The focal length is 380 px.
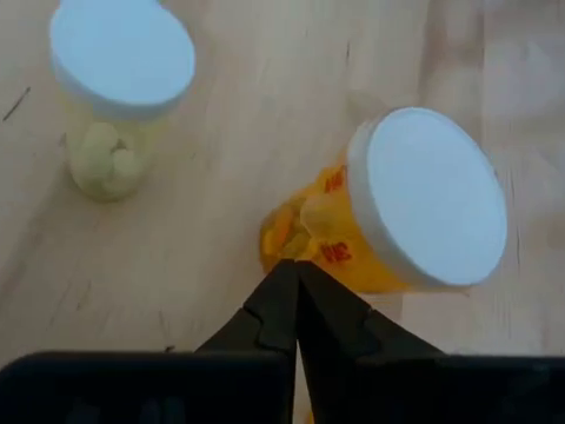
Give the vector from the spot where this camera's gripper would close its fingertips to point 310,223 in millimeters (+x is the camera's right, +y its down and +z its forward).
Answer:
(3, -17, 1)

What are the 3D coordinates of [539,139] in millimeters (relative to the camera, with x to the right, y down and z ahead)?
(170, -48, 259)

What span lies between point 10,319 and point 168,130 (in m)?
0.078

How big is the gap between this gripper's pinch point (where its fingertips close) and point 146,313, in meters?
0.049

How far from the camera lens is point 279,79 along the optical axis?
0.169 meters

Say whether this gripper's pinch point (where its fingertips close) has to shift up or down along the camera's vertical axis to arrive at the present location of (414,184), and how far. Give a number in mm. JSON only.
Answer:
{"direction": "up", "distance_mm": 27}

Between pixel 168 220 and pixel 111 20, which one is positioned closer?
pixel 111 20

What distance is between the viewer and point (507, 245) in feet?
0.689

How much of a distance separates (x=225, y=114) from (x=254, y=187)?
0.104 feet

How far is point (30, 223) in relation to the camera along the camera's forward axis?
0.356 feet

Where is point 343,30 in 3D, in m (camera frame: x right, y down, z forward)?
(0.031, -0.094, 0.199)

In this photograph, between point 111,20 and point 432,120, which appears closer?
point 111,20

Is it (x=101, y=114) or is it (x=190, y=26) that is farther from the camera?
(x=190, y=26)

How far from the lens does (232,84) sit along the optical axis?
15.7cm

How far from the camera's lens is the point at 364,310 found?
0.075 metres

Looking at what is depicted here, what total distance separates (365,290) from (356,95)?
0.380ft

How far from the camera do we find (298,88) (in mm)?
173

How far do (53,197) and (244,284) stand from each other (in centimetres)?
6.8

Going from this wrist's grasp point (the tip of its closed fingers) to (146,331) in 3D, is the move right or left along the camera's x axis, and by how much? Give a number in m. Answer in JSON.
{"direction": "left", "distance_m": 0.047}

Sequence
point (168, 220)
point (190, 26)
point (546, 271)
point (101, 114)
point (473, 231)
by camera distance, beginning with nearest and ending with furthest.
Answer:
point (101, 114), point (473, 231), point (168, 220), point (190, 26), point (546, 271)

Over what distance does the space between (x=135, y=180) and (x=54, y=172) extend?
25 millimetres

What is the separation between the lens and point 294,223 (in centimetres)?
12.2

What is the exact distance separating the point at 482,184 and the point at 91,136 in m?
0.102

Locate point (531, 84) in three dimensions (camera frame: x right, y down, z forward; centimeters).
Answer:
(17.6, -9.0, 27.6)

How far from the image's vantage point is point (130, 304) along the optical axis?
115 millimetres

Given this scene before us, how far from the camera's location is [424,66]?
0.731 ft

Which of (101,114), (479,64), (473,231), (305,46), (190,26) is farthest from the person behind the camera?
(479,64)
